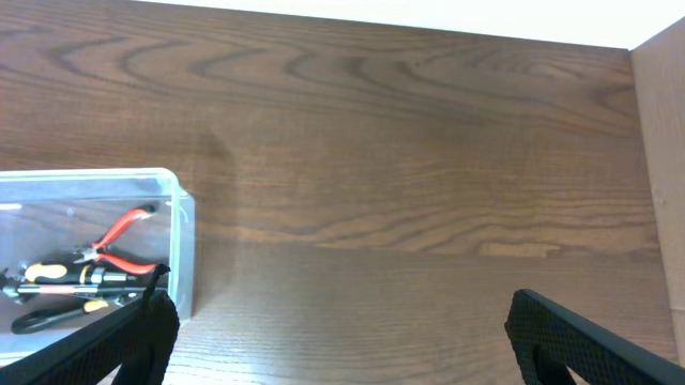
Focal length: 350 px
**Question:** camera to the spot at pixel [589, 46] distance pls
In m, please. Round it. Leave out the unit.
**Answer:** 0.57

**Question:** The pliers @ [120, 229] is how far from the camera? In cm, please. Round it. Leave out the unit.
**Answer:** 43

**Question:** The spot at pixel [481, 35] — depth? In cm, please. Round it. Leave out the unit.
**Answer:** 56

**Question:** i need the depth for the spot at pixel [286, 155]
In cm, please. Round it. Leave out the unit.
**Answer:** 49

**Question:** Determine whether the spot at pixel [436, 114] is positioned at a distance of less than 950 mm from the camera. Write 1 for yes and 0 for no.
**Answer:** 1

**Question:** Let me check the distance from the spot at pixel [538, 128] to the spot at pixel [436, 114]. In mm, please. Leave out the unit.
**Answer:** 162

